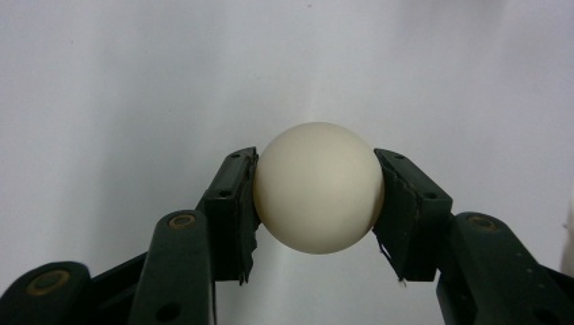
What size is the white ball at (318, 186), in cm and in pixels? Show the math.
True span ≈ 3.3 cm
Opposite edges: (318, 122), (318, 252)
Apparent span = 252 − 122 = 130 px
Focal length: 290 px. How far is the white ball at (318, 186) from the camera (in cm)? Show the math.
Depth = focal length × true span / apparent span = 290 × 3.3 / 130 = 7.4 cm
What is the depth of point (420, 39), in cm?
18.4
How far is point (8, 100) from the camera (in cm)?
16.3
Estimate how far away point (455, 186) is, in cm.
18.5
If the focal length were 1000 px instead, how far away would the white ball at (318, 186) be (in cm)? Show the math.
Depth = focal length × true span / apparent span = 1000 × 3.3 / 130 = 25.4 cm
